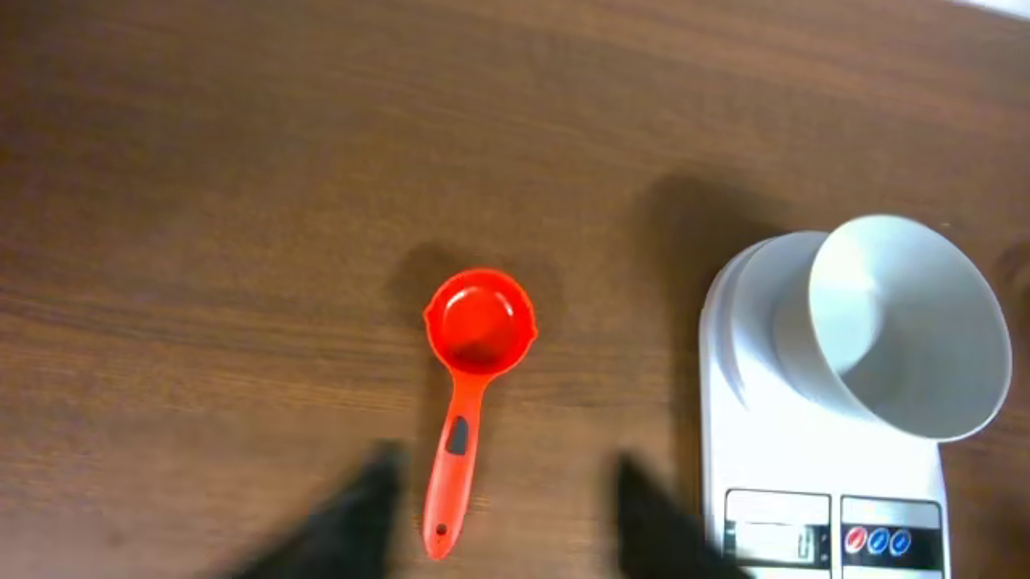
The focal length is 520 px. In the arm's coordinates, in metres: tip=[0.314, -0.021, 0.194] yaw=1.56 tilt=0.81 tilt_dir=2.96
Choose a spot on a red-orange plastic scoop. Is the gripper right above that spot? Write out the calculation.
Red-orange plastic scoop: pixel (480, 324)
Going straight down, the gripper lands at: (449, 472)
Offset right in the image ≈ 0.014 m
Offset up in the image ≈ 0.083 m
Image right, in the arm's axes = (cos(yaw), sin(yaw)) = (cos(1.56), sin(1.56)) = (0.011, 1.000)
Image up, in the arm's axes = (-sin(yaw), cos(yaw)) = (-1.000, 0.011)
Move = offset right * image right + offset up * image up = 0.014 * (0.011, 1.000) + 0.083 * (-1.000, 0.011) = (-0.083, 0.015) m
Goal = tip + move = (0.314, -0.021) + (-0.083, 0.015) = (0.231, -0.006) m
Distance to move = sqrt((-0.083)^2 + 0.015^2) = 0.084 m
Lined up (within 0.02 m)? 0.084 >= 0.02, so no
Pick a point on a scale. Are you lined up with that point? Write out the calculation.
Scale: pixel (824, 484)
Going straight down, the gripper lands at: (449, 472)
Offset right in the image ≈ 0.217 m
Offset up in the image ≈ -0.006 m
Image right, in the arm's axes = (cos(yaw), sin(yaw)) = (cos(1.56), sin(1.56)) = (0.011, 1.000)
Image up, in the arm's axes = (-sin(yaw), cos(yaw)) = (-1.000, 0.011)
Move = offset right * image right + offset up * image up = 0.217 * (0.011, 1.000) + (-0.006) * (-1.000, 0.011) = (0.008, 0.217) m
Goal = tip + move = (0.314, -0.021) + (0.008, 0.217) = (0.322, 0.196) m
Distance to move = sqrt(0.008^2 + 0.217^2) = 0.217 m
Lined up (within 0.02 m)? 0.217 >= 0.02, so no
